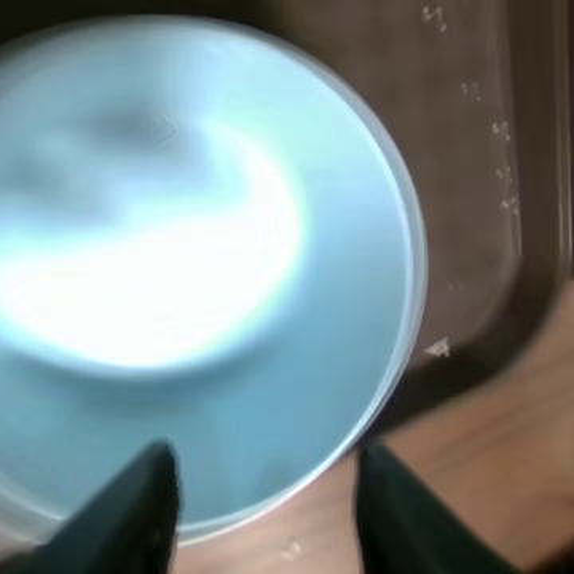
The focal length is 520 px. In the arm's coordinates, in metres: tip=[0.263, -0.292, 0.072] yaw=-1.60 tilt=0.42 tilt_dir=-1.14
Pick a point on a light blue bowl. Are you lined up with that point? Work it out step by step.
Light blue bowl: at (136, 265)
Spot straight below the gripper: (169, 334)
Gap right in the picture: about -0.009 m
Gap up in the picture: about 0.023 m
Picture right, in the arm's axes = (cos(yaw), sin(yaw)) = (cos(-1.60), sin(-1.60)) = (-0.029, -1.000)
Picture up, in the arm's axes = (-sin(yaw), cos(yaw)) = (1.000, -0.029)
Move = gap right * picture right + gap up * picture up = -0.009 * (-0.029, -1.000) + 0.023 * (1.000, -0.029) = (0.023, 0.008) m
Target = tip + move = (0.263, -0.292) + (0.023, 0.008) = (0.286, -0.284) m
Length of the move = sqrt(0.023^2 + 0.008^2) = 0.024 m
Lined up (within 0.02 m)? 0.024 >= 0.02, so no
